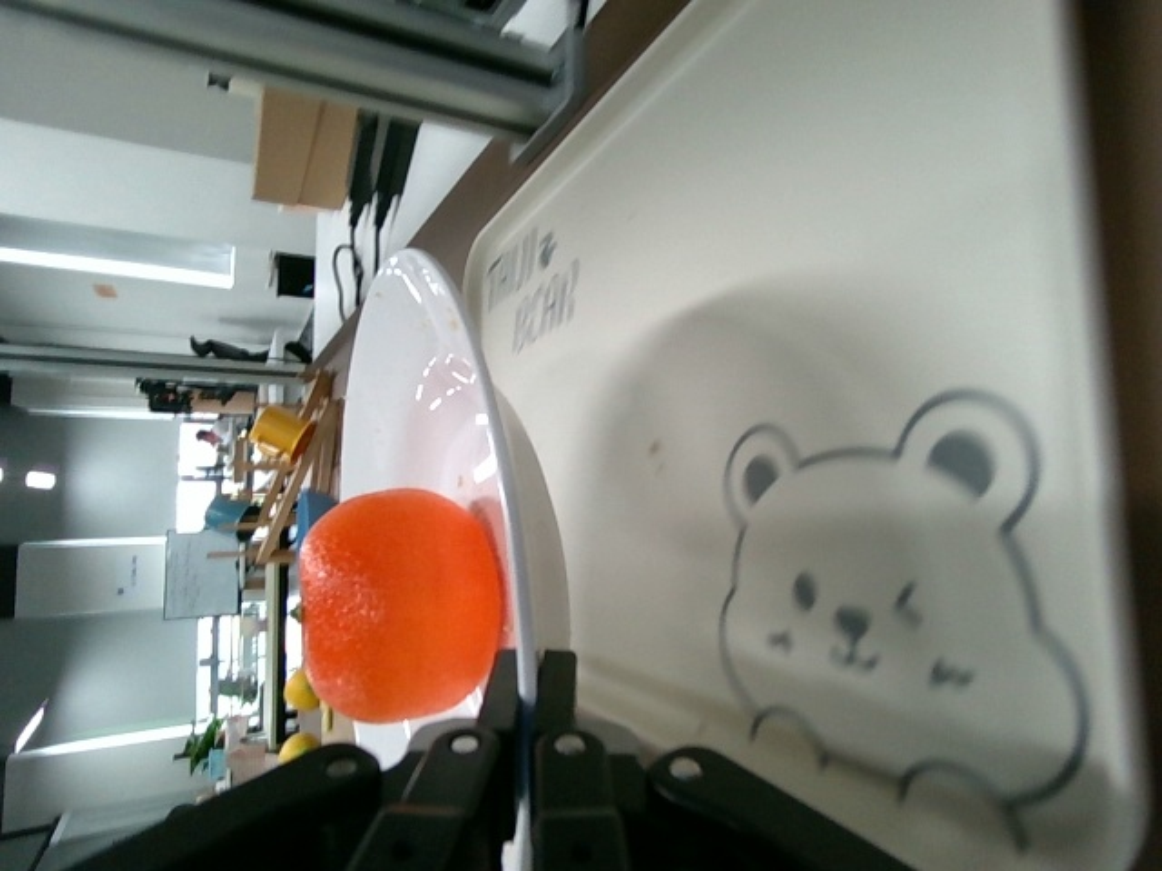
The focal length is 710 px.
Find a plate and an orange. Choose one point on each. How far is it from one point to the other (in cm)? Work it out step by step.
Plate: at (425, 418), depth ≈ 26.2 cm
Orange: at (396, 563), depth ≈ 19.2 cm
Gap across the image ≈ 4.3 cm
Depth gap = 26.2 − 19.2 = 7.0 cm
Distance = √(gap across the image² + depth gap²) = √(4.3² + 7.0²) = 8.2 cm
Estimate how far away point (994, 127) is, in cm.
16.1
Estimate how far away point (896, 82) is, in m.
0.185
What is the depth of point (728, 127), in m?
0.246
